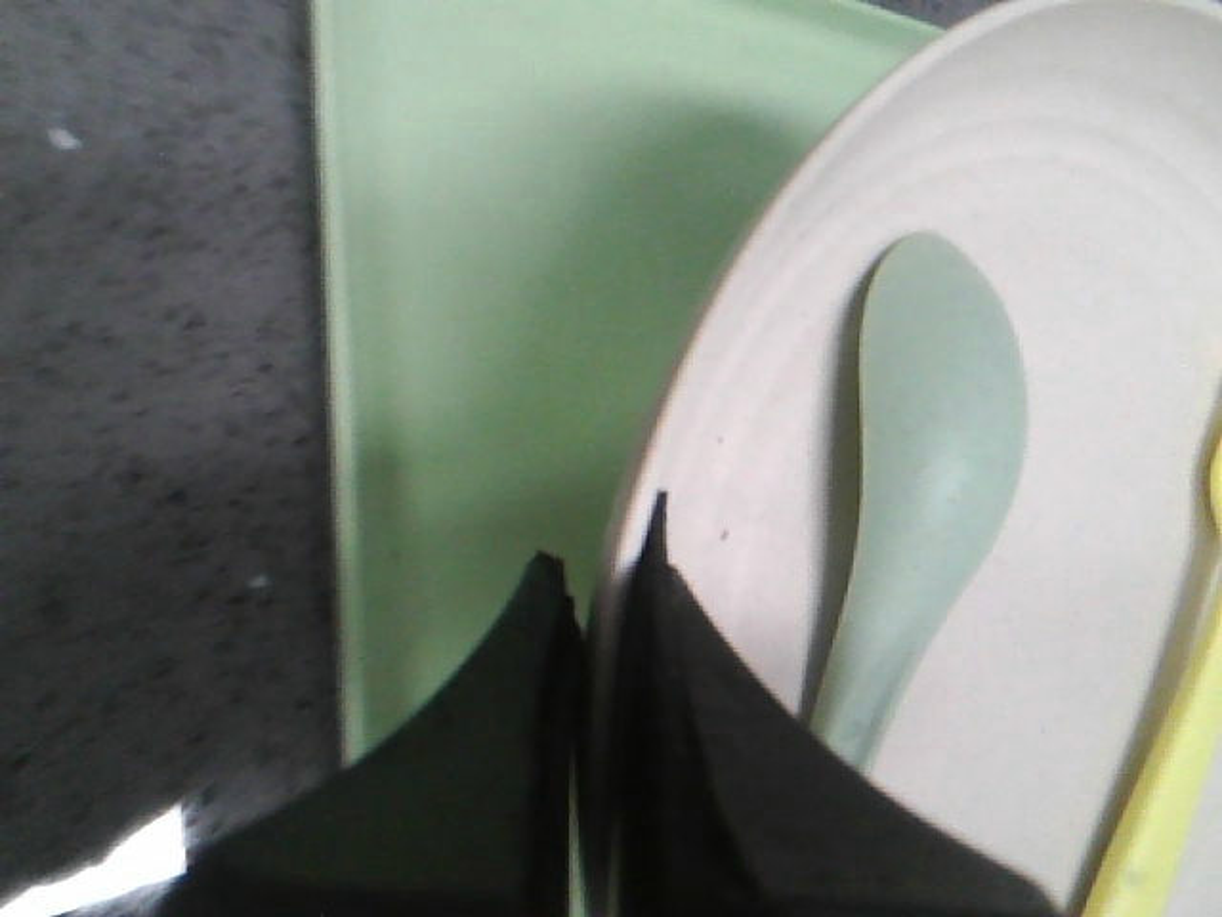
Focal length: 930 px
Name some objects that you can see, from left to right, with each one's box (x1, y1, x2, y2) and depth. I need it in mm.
1. green tray: [313, 0, 936, 758]; 227 mm
2. green spoon: [813, 233, 1025, 766]; 180 mm
3. yellow utensil: [1083, 439, 1222, 917]; 209 mm

